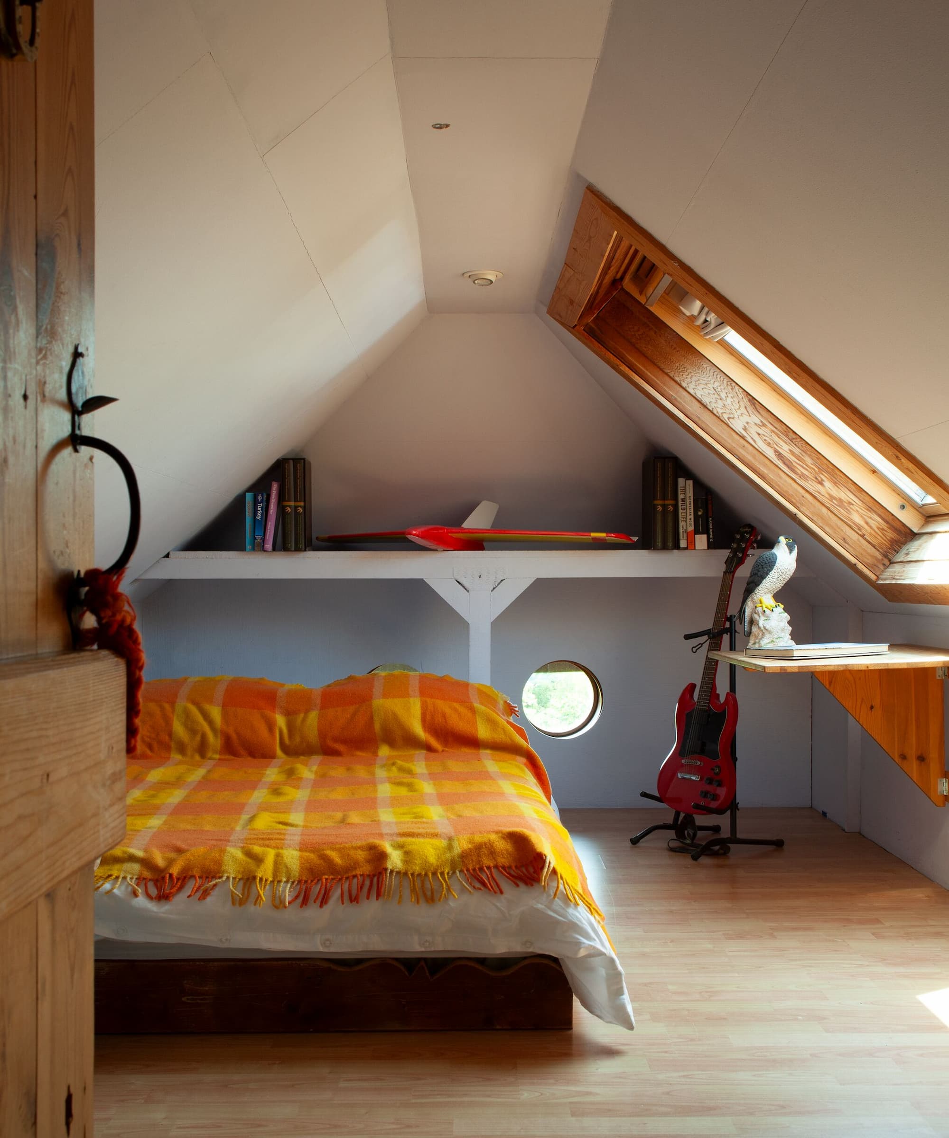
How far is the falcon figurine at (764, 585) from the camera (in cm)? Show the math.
Edges: (795, 542), (737, 623)
Physical size ≈ 36.4 cm
Apparent size = √((795 - 737)² + (623 - 542)²) = 100 px
Focal length ≈ 920 px
Depth = focal length × physical size / apparent size = 920 × 36.4 / 100 = 334.9 cm
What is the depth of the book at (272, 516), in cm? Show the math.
Edges: (275, 480), (267, 551)
Physical size ≈ 31.7 cm
Apparent size = √((275 - 267)² + (551 - 480)²) = 71 px
Depth = focal length × physical size / apparent size = 920 × 31.7 / 71 = 410.8 cm
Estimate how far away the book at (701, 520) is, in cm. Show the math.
Edges: (700, 484), (701, 549)
Physical size ≈ 29.4 cm
Apparent size = √((701 - 700)² + (549 - 484)²) = 65 px
Depth = focal length × physical size / apparent size = 920 × 29.4 / 65 = 416.1 cm
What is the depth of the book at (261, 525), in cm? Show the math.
Edges: (261, 492), (258, 551)
Physical size ≈ 26.4 cm
Apparent size = √((261 - 258)² + (551 - 492)²) = 59 px
Depth = focal length × physical size / apparent size = 920 × 26.4 / 59 = 411.7 cm
